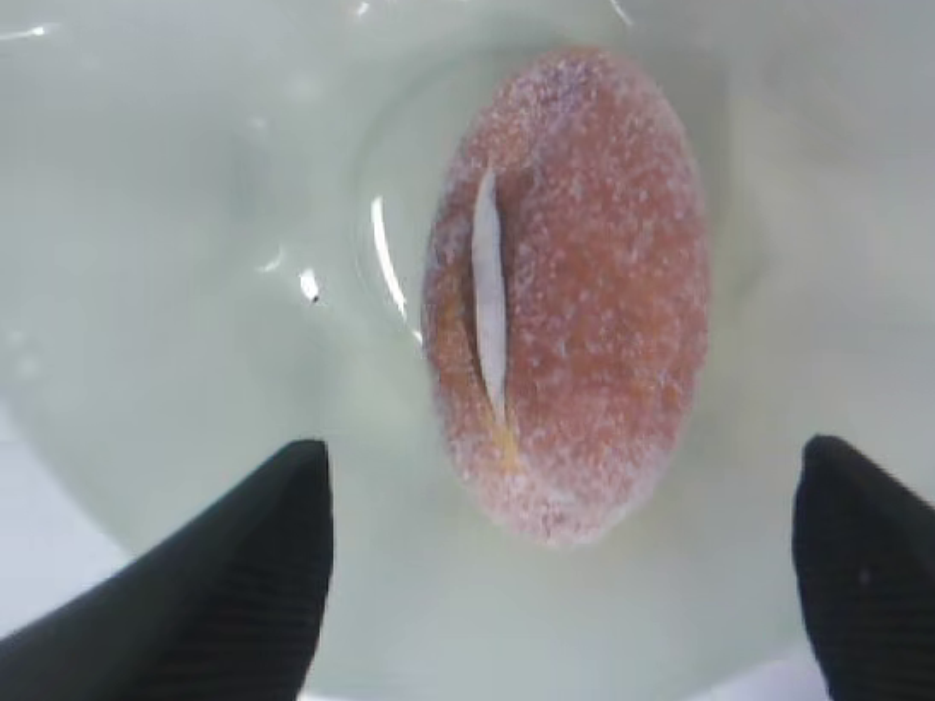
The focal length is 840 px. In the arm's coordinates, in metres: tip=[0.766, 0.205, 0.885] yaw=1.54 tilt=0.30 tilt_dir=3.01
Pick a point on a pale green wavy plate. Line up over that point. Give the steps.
Pale green wavy plate: pixel (171, 236)
Spot straight below the gripper: (553, 421)
Offset right in the image: about -0.086 m
Offset up in the image: about 0.034 m
Image right, in the arm's axes = (cos(yaw), sin(yaw)) = (cos(1.54), sin(1.54)) = (0.031, 1.000)
Image up, in the arm's axes = (-sin(yaw), cos(yaw)) = (-1.000, 0.031)
Move = offset right * image right + offset up * image up = -0.086 * (0.031, 1.000) + 0.034 * (-1.000, 0.031) = (-0.037, -0.085) m
Goal = tip + move = (0.766, 0.205) + (-0.037, -0.085) = (0.729, 0.120) m
Length of the move = sqrt((-0.037)^2 + (-0.085)^2) = 0.093 m
Lined up before moving (within 0.02 m)? 0.093 >= 0.02, so no
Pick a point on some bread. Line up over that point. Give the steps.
Bread: pixel (568, 298)
Spot straight below the gripper: (553, 421)
Offset right in the image: about 0.002 m
Offset up in the image: about 0.024 m
Image right, in the arm's axes = (cos(yaw), sin(yaw)) = (cos(1.54), sin(1.54)) = (0.031, 1.000)
Image up, in the arm's axes = (-sin(yaw), cos(yaw)) = (-1.000, 0.031)
Move = offset right * image right + offset up * image up = 0.002 * (0.031, 1.000) + 0.024 * (-1.000, 0.031) = (-0.024, 0.003) m
Goal = tip + move = (0.766, 0.205) + (-0.024, 0.003) = (0.742, 0.208) m
Length of the move = sqrt((-0.024)^2 + 0.003^2) = 0.024 m
Lined up before moving (within 0.02 m)? 0.024 >= 0.02, so no
